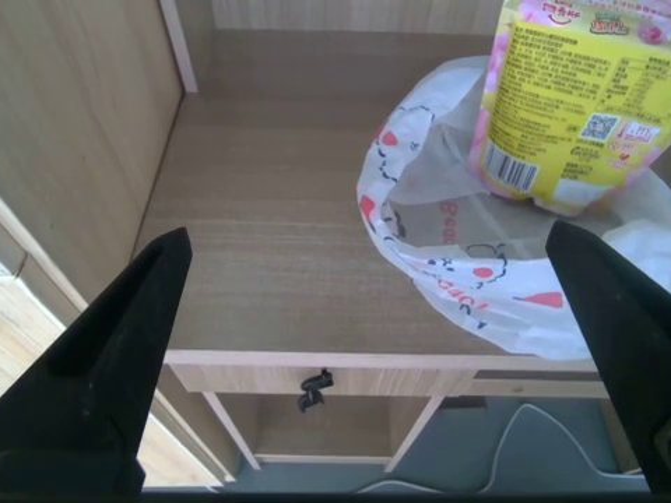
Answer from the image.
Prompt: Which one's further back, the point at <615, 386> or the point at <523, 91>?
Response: The point at <523, 91>

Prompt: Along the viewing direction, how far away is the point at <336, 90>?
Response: About 0.568 meters

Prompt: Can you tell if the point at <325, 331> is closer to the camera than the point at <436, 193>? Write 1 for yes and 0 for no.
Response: 1

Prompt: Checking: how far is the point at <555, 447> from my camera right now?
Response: About 1.059 meters

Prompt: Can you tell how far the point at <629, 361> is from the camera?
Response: About 0.093 meters

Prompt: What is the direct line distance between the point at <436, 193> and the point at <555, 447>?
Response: About 0.883 meters

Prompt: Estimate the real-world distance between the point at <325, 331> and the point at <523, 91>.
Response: About 0.263 meters

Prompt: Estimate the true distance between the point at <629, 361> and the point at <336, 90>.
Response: About 0.528 meters

